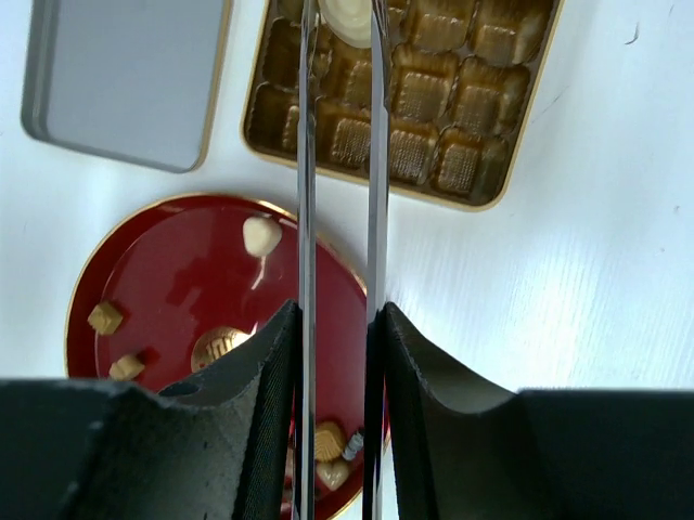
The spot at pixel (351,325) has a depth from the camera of 34.1cm.
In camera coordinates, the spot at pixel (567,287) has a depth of 30.4cm.
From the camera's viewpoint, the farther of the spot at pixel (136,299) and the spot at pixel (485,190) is the spot at pixel (136,299).
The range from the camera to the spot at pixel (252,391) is 7.4cm.
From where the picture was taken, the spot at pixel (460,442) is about 5.2cm away.
